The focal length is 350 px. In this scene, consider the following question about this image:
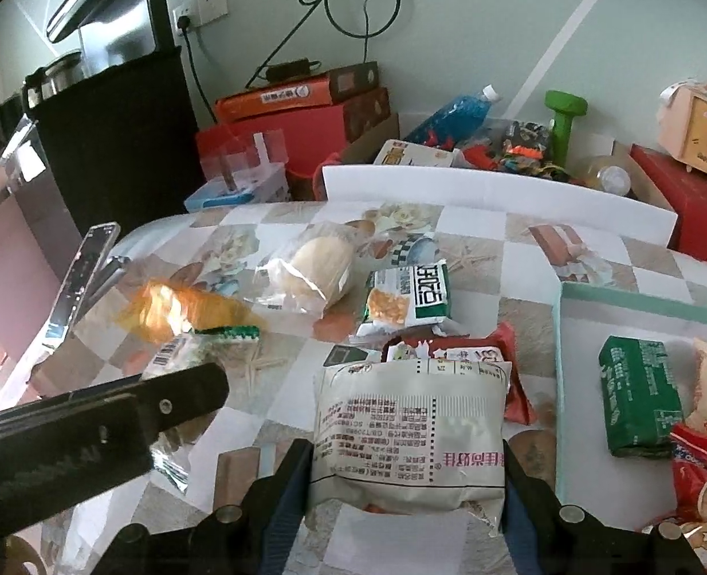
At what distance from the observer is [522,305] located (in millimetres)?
232

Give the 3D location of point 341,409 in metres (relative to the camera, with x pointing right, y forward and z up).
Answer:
(-0.004, 0.106, -0.038)

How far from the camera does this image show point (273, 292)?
234 mm

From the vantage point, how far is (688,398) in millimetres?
140

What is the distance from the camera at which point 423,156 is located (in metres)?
0.463

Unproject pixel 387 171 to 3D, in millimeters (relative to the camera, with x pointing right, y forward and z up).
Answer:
(34, 373, 128)

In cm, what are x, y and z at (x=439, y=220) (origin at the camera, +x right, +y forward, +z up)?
(7.7, 31.8, 6.4)

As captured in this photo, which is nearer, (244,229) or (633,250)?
(633,250)

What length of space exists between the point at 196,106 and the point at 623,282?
904 mm

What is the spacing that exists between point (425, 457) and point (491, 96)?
546mm

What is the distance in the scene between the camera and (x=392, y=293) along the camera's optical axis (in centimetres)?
22.3

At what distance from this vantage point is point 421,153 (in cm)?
46.6

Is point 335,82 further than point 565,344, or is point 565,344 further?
point 335,82

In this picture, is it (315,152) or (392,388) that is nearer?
(392,388)

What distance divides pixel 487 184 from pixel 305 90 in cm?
31.5

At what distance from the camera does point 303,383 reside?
0.210m

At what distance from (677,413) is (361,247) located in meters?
0.265

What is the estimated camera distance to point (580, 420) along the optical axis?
15.4 cm

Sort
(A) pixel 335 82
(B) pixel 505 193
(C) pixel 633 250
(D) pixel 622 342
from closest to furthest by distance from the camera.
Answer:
(D) pixel 622 342
(C) pixel 633 250
(B) pixel 505 193
(A) pixel 335 82

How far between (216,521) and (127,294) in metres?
0.320

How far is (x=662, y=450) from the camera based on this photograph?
11.2 cm

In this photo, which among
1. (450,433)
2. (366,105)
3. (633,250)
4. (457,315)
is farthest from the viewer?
(366,105)

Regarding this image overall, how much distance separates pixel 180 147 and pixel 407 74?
42.8 cm
